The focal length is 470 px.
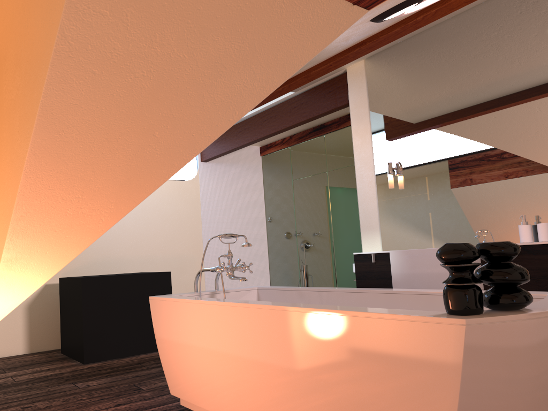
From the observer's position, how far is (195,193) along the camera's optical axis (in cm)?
632

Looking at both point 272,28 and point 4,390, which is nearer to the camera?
point 272,28

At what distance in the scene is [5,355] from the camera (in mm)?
4816

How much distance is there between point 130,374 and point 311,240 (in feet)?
10.1

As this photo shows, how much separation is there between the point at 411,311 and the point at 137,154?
1.01 metres

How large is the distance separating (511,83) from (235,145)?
333 cm

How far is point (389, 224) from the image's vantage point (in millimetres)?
3873

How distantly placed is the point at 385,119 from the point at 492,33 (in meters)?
1.00

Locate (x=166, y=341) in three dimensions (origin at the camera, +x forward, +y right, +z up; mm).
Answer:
(2730, -618, -672)

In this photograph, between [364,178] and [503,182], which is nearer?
[503,182]

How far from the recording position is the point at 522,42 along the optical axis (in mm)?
3071

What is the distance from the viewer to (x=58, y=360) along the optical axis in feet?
14.6

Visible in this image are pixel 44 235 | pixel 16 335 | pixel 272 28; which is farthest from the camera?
pixel 16 335

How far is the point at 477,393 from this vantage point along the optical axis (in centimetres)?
130

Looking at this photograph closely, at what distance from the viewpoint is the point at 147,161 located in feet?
5.26

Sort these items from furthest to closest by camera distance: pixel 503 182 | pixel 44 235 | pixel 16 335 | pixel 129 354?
pixel 16 335
pixel 129 354
pixel 503 182
pixel 44 235

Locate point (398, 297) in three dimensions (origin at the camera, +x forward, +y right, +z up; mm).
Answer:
(2283, 599, -353)

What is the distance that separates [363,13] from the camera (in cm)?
141

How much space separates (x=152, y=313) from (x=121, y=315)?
1.75 m

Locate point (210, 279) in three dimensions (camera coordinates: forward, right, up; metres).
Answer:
(6.31, -0.85, -0.73)

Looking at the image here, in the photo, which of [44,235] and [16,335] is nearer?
[44,235]

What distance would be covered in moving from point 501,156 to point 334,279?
3035 millimetres

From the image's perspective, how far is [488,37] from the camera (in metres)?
3.25
